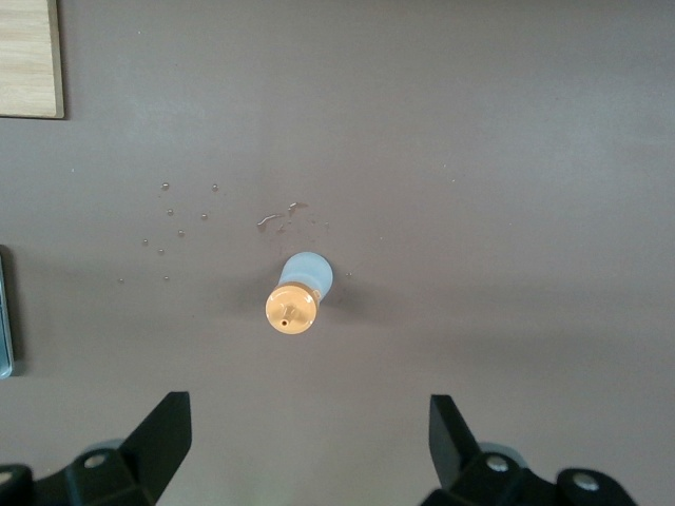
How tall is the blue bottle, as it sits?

Around 0.191 metres.

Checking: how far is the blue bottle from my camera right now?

Around 0.462 metres.

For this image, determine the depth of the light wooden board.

Around 0.530 metres.

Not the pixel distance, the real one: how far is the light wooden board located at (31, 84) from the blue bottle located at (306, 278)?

Around 0.449 metres.

